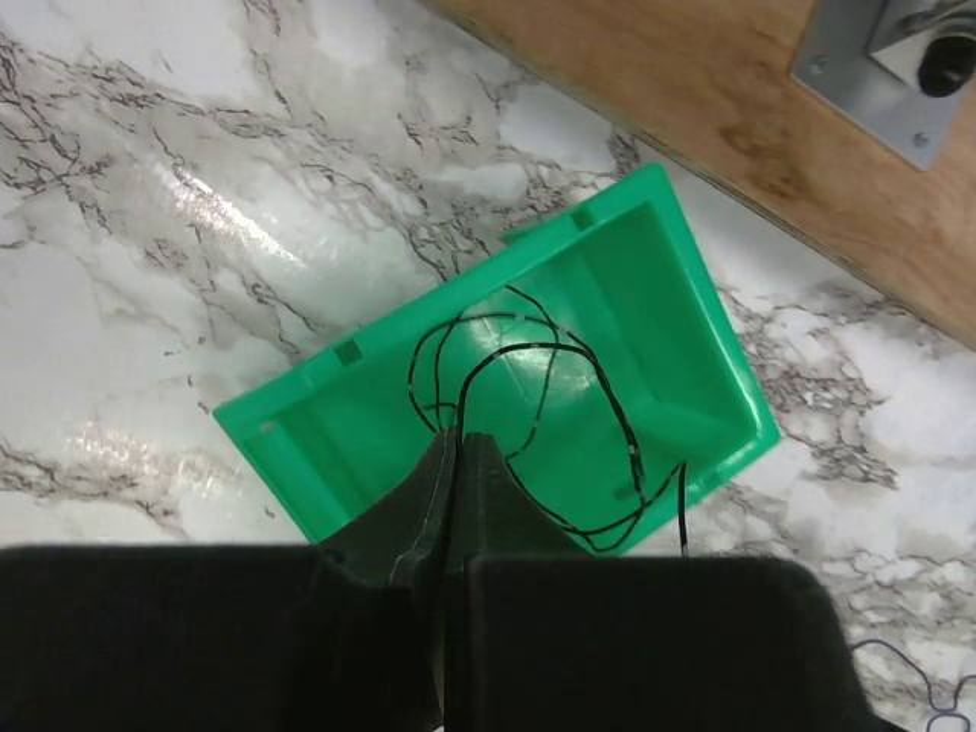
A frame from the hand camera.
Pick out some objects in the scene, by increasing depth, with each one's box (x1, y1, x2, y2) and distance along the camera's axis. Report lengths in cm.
- green plastic bin: [215, 166, 778, 541]; 25.0 cm
- wooden board: [427, 0, 976, 346]; 27.6 cm
- metal bracket: [791, 0, 970, 169]; 29.2 cm

